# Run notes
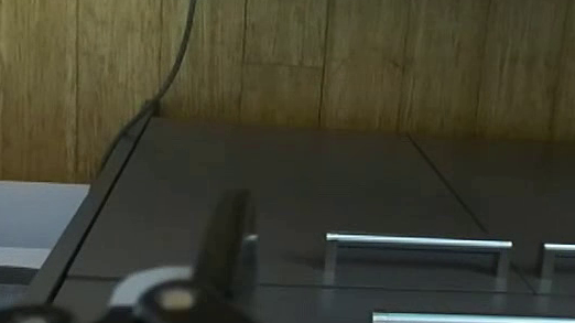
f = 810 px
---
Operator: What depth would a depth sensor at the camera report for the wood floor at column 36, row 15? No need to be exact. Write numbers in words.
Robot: One hundred thirty-two centimetres
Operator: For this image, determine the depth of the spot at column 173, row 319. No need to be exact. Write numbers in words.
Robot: Eleven centimetres
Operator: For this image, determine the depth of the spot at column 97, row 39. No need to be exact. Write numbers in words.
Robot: One hundred thirty-three centimetres
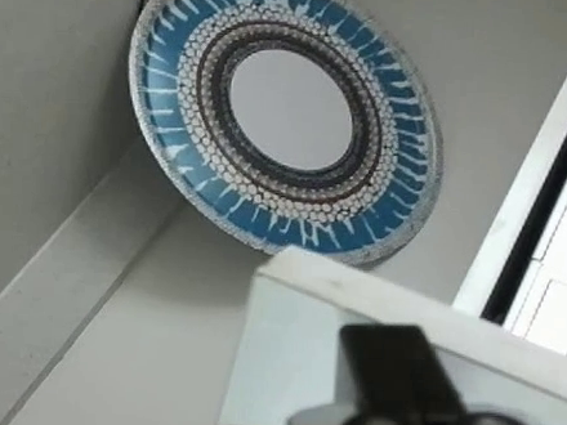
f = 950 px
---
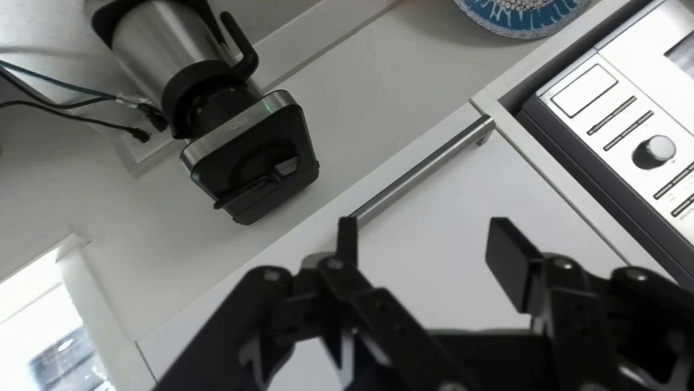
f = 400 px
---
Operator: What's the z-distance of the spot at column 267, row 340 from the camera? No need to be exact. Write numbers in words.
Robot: Eleven centimetres
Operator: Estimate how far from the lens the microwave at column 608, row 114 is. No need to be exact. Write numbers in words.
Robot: Forty centimetres
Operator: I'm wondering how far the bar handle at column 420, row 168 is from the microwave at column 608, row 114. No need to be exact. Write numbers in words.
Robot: Twenty-one centimetres
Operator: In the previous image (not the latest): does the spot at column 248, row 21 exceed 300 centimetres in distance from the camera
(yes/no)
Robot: No
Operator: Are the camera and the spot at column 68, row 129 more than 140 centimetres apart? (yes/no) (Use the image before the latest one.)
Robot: No
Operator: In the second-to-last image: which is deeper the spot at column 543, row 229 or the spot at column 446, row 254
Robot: The spot at column 446, row 254
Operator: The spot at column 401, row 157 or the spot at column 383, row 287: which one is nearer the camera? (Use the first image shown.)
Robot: The spot at column 383, row 287
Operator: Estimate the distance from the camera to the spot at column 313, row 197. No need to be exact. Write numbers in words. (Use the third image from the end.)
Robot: Ninety-three centimetres
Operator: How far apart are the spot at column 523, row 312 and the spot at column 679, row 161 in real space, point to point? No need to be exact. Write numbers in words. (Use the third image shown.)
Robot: Thirty-six centimetres
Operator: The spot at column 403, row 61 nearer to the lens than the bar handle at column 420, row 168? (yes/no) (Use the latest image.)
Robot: No
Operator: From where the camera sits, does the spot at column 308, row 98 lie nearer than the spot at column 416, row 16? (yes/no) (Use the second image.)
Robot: Yes
